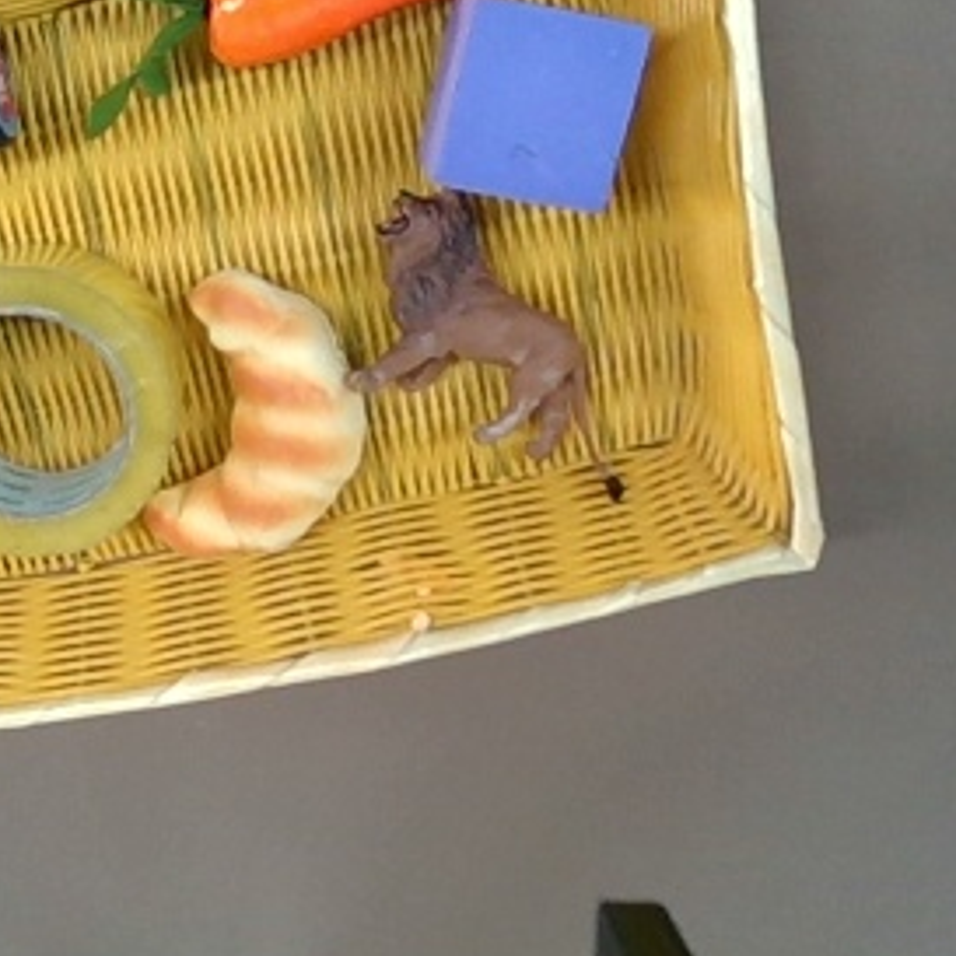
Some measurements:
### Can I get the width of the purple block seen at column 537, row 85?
2.5 inches.

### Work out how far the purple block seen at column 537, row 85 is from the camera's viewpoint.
17.4 inches.

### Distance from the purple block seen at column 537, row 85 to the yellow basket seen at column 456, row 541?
7.1 inches.

